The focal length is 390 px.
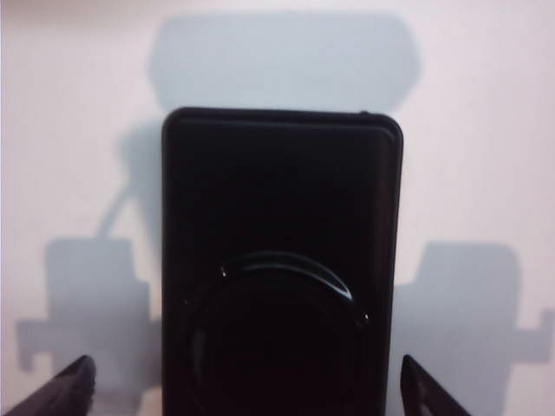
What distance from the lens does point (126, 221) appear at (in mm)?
133

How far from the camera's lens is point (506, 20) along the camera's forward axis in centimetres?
12.2

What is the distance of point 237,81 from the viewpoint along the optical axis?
0.126 meters

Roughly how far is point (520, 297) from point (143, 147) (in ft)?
0.444

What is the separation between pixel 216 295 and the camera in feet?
0.383

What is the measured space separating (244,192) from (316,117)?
0.030m

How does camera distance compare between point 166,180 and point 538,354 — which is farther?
point 538,354

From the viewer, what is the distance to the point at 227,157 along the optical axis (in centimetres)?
11.3

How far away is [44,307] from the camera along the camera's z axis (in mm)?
138

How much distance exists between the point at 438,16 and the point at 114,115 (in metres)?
0.107

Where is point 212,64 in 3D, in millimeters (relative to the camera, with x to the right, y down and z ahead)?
(-22, -45, 126)

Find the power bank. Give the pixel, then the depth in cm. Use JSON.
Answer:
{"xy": [283, 259], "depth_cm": 11.5}

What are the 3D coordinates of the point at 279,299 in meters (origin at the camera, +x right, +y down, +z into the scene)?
(-0.001, 0.027, 0.116)

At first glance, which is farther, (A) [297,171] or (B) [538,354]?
(B) [538,354]

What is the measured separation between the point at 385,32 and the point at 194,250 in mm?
89

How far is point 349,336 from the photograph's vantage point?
0.117m

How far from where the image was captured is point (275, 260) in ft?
0.378
